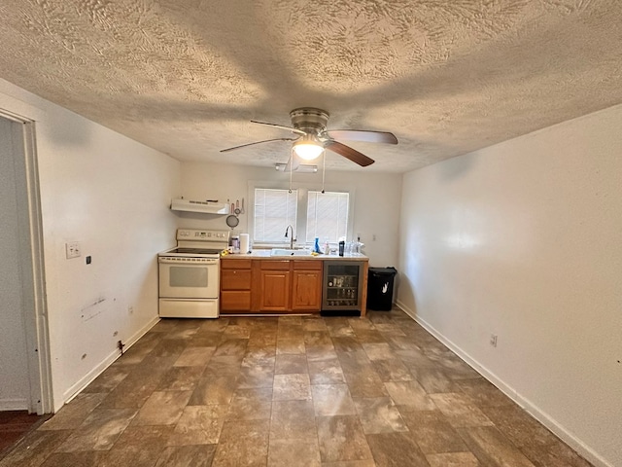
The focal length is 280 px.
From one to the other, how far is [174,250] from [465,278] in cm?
395

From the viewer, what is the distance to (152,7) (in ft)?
3.33

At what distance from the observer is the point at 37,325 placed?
2.00 metres

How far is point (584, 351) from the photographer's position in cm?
188

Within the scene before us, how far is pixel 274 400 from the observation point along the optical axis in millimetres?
2311

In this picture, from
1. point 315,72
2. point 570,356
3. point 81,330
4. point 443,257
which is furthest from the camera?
point 443,257

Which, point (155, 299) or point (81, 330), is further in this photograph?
point (155, 299)

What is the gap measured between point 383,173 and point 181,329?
391 centimetres

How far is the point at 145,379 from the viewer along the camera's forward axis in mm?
2521

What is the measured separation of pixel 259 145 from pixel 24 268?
7.24 ft

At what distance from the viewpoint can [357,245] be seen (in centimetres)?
471

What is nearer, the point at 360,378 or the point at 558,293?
the point at 558,293

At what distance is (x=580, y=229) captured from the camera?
6.31 feet

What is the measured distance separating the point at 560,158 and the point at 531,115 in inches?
17.6

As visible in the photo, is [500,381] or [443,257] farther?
[443,257]

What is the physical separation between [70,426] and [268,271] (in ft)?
8.28

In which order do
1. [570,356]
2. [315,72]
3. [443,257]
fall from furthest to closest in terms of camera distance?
1. [443,257]
2. [570,356]
3. [315,72]

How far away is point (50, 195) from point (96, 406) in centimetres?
164

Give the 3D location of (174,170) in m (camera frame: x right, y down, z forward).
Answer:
(-2.08, -0.95, 4.26)

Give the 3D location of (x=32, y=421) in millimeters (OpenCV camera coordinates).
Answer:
(-1988, 1342, 1995)

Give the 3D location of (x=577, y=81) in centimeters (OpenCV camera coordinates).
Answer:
(137, -78, 144)

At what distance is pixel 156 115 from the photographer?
87.3 inches

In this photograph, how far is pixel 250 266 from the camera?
4086 millimetres
